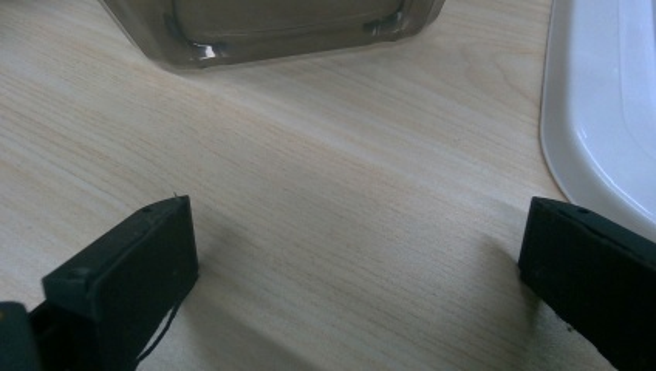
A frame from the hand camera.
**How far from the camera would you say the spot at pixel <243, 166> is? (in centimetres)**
Roughly 11.3 cm from the viewpoint.

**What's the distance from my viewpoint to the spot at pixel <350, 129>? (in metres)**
0.119 m or so.

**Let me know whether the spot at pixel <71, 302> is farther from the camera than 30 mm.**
yes

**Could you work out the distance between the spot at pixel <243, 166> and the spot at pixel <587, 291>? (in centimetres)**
Just about 9.6 cm.

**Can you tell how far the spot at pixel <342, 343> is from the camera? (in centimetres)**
Roughly 8.8 cm.

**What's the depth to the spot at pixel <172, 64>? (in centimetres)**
It's about 12.3 cm away.

